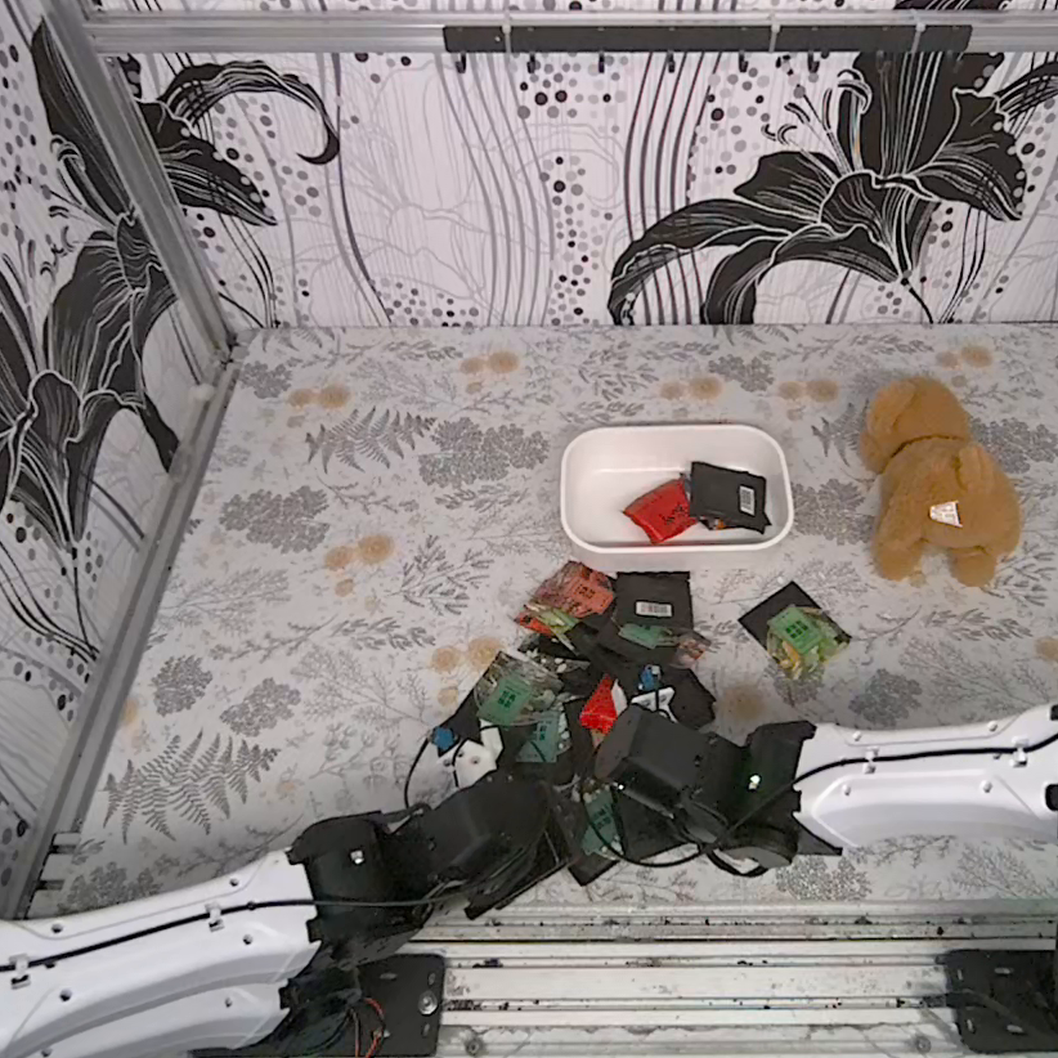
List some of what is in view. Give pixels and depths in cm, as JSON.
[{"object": "white storage box", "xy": [601, 469], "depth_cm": 107.3}, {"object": "black bar on rail", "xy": [891, 40], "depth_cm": 93.2}, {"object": "green tea bag", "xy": [518, 693], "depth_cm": 91.7}, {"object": "red black tea bag", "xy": [573, 593], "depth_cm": 96.8}, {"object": "black barcode tea bag", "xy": [653, 609], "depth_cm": 95.1}, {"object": "brown teddy bear", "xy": [936, 489], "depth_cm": 91.9}]
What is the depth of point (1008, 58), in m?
0.99
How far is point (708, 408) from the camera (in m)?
1.16
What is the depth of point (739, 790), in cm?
62.6
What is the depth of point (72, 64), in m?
0.94
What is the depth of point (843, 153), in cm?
108.2
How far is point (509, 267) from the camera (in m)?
1.20
